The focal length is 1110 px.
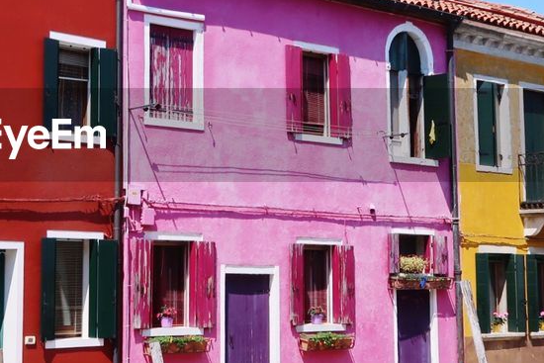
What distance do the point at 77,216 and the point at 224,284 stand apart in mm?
2846

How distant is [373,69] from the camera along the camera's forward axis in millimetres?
19098

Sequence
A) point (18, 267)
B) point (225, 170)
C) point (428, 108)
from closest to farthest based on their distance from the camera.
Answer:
point (18, 267) → point (225, 170) → point (428, 108)

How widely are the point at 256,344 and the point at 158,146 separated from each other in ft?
11.3

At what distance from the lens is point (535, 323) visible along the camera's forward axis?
2162 centimetres

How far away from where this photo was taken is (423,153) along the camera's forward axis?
782 inches

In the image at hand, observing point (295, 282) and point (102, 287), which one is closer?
point (102, 287)

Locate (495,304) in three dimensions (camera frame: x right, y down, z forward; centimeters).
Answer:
(405, 224, 2105)

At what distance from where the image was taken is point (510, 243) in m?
21.3

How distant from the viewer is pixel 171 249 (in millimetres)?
16153

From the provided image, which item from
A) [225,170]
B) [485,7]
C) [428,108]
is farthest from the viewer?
[485,7]

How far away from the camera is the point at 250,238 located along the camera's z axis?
16990 mm

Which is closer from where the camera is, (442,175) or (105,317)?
(105,317)

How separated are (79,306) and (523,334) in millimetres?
9530

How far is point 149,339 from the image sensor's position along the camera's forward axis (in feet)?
49.8

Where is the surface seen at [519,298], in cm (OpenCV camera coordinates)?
(450, 212, 2108)

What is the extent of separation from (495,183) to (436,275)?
2.57 meters

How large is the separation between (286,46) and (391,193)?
10.8 feet

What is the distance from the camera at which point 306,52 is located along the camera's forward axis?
18086mm

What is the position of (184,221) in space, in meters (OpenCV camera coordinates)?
(-1.27, 0.58, 16.09)

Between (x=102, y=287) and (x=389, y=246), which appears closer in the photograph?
(x=102, y=287)

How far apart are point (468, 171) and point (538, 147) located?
2.45 metres

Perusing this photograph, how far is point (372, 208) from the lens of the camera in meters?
18.8
